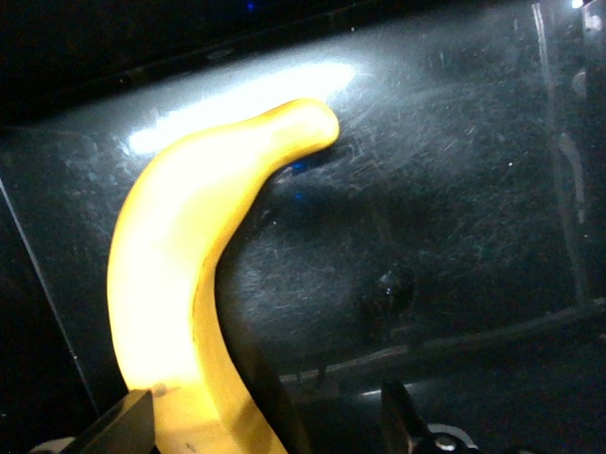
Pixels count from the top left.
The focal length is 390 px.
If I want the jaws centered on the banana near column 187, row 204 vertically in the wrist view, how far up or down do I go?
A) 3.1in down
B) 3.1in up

B

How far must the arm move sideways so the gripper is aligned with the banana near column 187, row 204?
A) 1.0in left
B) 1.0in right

A

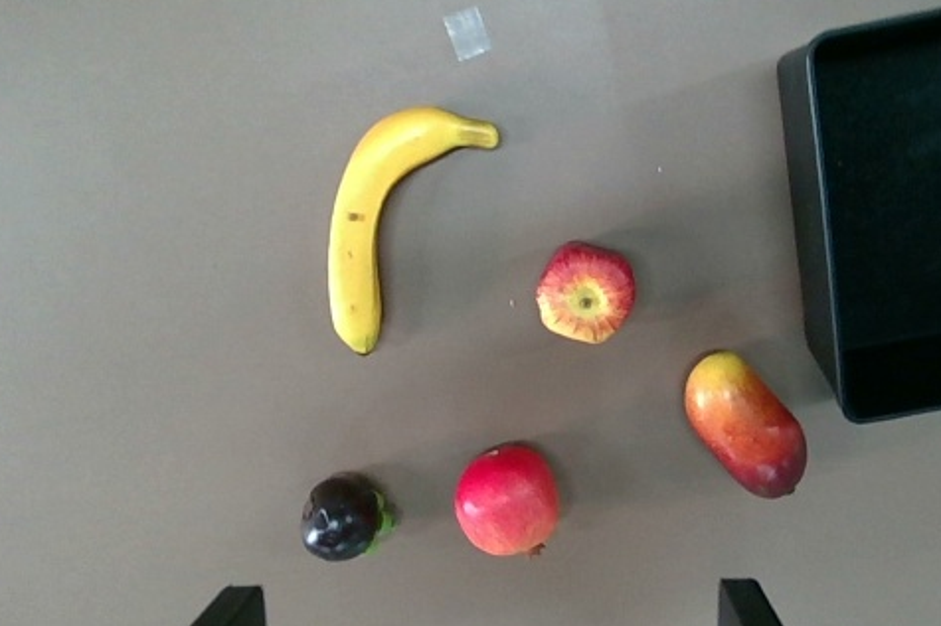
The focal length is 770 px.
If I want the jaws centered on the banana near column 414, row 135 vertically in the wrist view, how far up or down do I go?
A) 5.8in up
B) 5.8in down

A

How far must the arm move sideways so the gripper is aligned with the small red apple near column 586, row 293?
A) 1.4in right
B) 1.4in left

A

